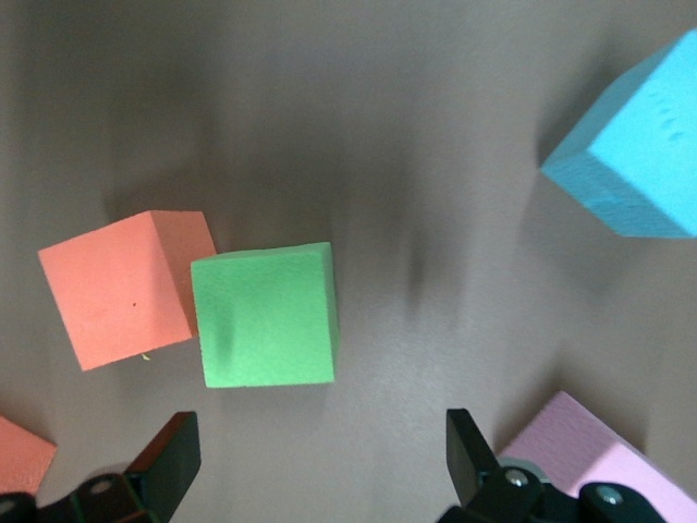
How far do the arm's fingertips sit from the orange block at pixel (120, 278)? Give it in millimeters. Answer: 111
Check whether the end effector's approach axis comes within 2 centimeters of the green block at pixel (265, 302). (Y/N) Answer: N
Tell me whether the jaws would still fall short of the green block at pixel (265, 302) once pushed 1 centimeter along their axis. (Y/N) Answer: Y
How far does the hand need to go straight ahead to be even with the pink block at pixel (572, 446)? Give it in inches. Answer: 1.3
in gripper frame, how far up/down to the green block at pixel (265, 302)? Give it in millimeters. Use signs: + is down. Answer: -40
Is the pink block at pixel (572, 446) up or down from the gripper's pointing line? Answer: down
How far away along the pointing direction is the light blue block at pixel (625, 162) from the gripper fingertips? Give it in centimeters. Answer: 1.8
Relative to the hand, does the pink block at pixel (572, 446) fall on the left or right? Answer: right
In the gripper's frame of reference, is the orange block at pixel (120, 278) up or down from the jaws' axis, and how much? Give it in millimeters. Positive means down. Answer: -49
